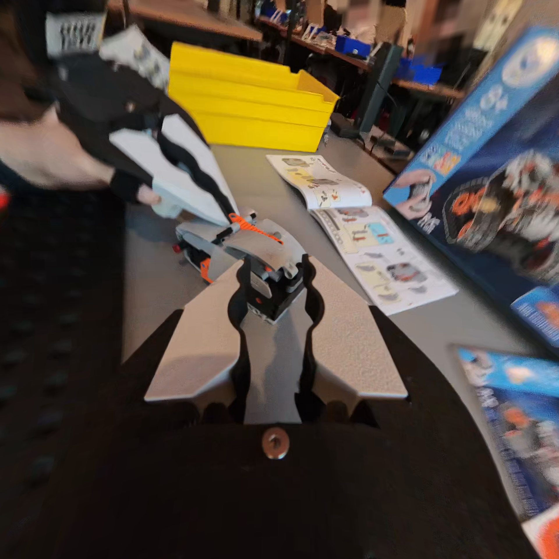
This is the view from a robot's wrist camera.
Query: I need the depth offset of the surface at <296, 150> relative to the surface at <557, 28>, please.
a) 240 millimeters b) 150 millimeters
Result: a) 240 millimeters
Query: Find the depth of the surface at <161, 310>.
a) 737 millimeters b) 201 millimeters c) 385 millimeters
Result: b) 201 millimeters
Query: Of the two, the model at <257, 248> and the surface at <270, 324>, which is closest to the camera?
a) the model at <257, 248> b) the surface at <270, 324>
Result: a) the model at <257, 248>
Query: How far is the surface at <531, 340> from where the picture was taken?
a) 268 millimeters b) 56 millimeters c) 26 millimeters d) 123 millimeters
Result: a) 268 millimeters
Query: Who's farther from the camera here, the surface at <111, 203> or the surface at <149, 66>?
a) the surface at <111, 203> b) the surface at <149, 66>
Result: b) the surface at <149, 66>
